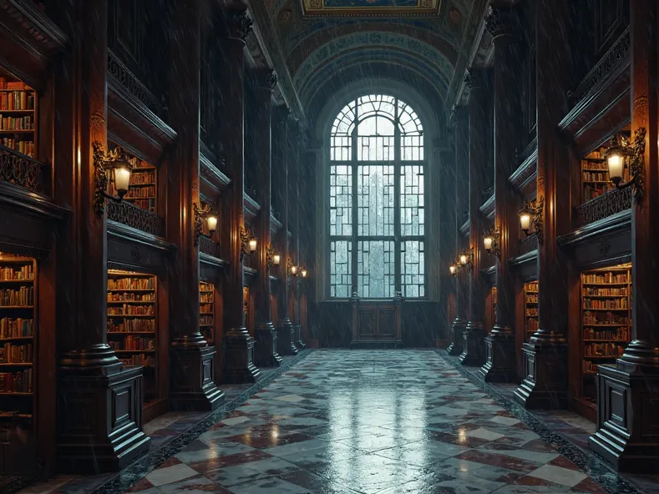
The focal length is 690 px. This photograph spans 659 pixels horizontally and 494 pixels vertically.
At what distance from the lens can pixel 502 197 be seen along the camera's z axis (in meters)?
15.7

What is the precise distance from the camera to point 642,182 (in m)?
7.69

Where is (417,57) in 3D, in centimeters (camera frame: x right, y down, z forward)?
(336, -724, 2636)

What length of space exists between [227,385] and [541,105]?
8.75 metres

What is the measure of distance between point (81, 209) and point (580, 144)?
8.15 m

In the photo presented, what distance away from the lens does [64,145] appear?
26.3 feet

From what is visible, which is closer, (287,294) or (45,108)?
(45,108)

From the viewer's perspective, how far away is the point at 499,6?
15.2 metres

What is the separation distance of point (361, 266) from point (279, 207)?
6438 millimetres

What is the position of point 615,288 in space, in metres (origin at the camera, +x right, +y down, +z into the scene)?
(4.88, 0.71, 11.56)

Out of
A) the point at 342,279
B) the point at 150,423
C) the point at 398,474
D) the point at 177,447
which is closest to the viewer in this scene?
the point at 398,474

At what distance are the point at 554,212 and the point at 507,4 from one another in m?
5.84

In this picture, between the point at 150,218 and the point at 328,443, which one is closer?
the point at 328,443

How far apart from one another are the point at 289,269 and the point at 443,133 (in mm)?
9215

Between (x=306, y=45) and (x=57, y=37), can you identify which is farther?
(x=306, y=45)

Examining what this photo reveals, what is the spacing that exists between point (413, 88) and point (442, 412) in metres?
19.6

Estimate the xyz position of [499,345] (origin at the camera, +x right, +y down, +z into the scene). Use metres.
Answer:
(3.75, 2.16, 15.04)

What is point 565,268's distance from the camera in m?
11.6

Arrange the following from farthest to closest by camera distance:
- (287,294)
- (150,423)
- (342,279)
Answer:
(342,279) > (287,294) > (150,423)

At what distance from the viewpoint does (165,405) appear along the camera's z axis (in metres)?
11.8

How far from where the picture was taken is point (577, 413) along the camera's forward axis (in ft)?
36.3

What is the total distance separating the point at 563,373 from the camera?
11595 mm

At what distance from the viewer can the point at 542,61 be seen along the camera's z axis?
40.1 feet
